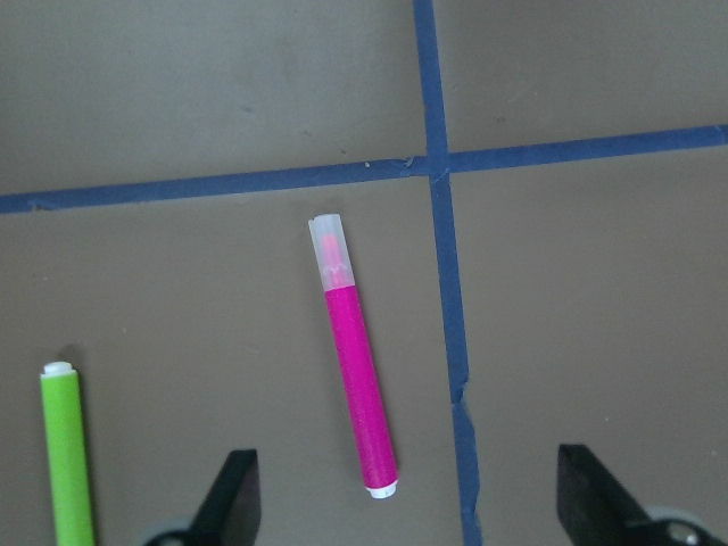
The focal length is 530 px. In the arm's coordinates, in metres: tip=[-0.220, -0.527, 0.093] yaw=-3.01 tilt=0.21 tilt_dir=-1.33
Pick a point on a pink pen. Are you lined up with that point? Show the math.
Pink pen: at (367, 415)
Where the gripper would land: (397, 413)
Offset right in the image ≈ -0.014 m
Offset up in the image ≈ 0.001 m
Image right, in the arm's axes = (cos(yaw), sin(yaw)) = (cos(-3.01), sin(-3.01)) = (-0.991, -0.131)
Image up, in the arm's axes = (-sin(yaw), cos(yaw)) = (0.131, -0.991)
Move = offset right × image right + offset up × image up = -0.014 × (-0.991, -0.131) + 0.001 × (0.131, -0.991) = (0.014, 0.001) m
Goal = tip + move = (-0.220, -0.527) + (0.014, 0.001) = (-0.206, -0.526) m
Distance to move = √(0.014² + 0.001²) = 0.014 m
Lined up (within 0.02 m)? 0.014 < 0.02, so yes
